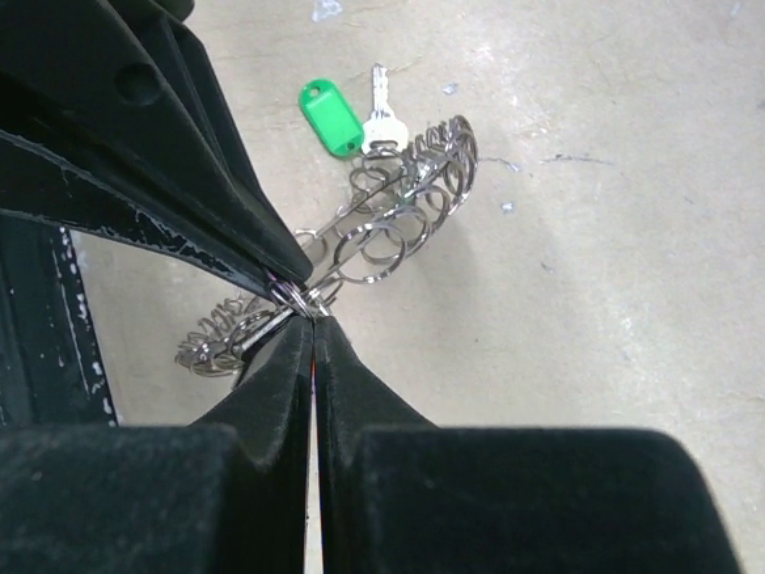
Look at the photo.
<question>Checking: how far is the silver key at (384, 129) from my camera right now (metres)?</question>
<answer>roughly 0.304 metres</answer>
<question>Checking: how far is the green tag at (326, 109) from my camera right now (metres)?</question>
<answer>roughly 0.303 metres</answer>
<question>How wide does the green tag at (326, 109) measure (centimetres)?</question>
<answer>roughly 2.3 centimetres</answer>
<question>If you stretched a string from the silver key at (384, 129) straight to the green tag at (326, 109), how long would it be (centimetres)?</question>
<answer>roughly 3.2 centimetres</answer>
